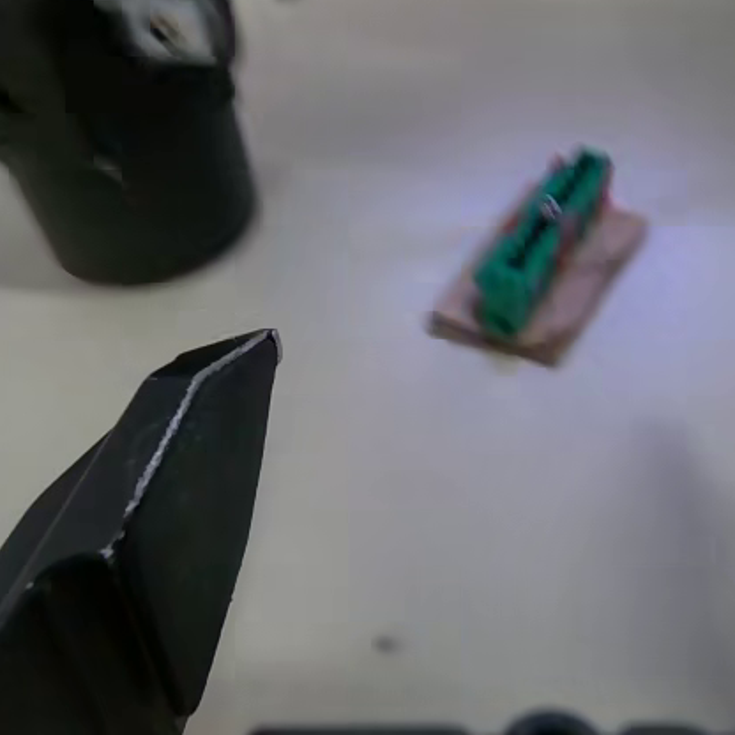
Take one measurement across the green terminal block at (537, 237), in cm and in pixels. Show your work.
Actual size ≈ 1.4 cm
Edges: (511, 220), (567, 257)
Size in the image = √((567 - 511)² + (257 - 220)²) = 67 px
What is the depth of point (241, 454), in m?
0.087
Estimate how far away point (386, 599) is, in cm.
9.6
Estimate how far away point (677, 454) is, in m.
0.110
